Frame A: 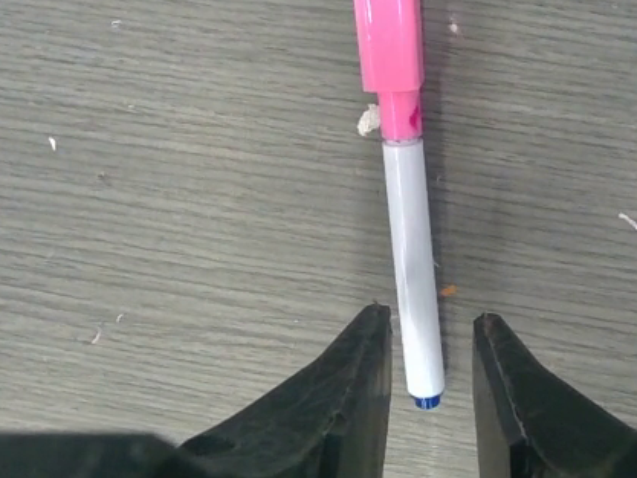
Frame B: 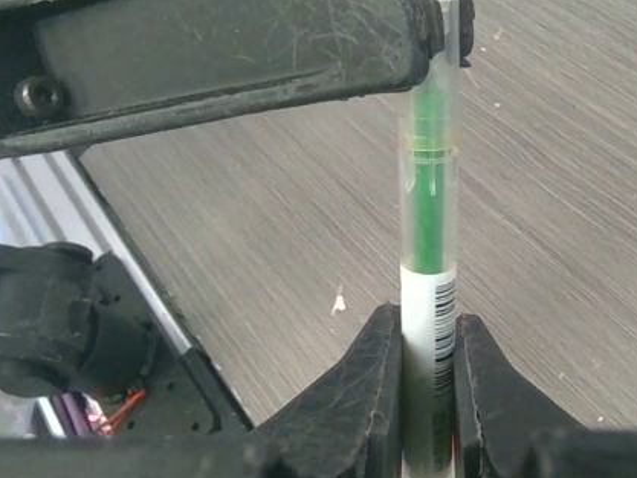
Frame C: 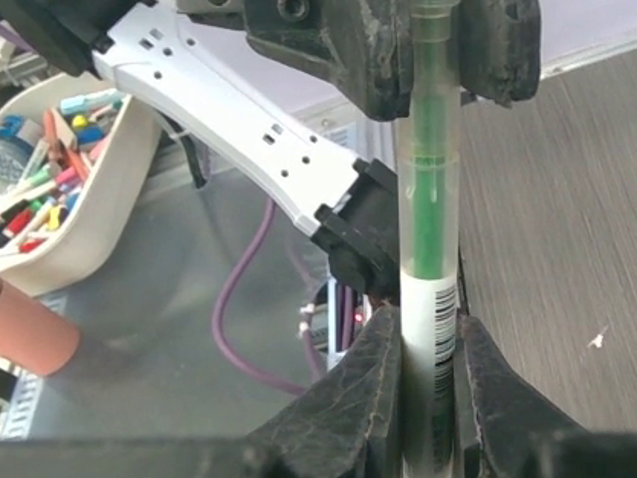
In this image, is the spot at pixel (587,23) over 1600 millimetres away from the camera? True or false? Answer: False
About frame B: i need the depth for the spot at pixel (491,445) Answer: Around 73 millimetres
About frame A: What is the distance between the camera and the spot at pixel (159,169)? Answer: Around 174 millimetres
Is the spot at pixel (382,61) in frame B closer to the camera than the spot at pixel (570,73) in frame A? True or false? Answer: True
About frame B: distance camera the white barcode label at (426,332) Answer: Around 115 millimetres
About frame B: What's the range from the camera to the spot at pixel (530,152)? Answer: Around 454 millimetres
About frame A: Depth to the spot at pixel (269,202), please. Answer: Around 169 millimetres
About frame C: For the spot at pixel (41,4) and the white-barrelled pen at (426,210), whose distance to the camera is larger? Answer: The spot at pixel (41,4)
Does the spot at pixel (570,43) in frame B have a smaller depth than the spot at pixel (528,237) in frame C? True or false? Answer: True
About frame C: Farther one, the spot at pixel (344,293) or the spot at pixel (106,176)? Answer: The spot at pixel (106,176)
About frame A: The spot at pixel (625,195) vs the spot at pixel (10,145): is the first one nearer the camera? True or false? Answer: True
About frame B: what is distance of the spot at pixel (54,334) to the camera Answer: Around 431 millimetres
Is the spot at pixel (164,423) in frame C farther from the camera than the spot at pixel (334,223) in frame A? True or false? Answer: True
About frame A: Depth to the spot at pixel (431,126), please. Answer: Around 149 millimetres
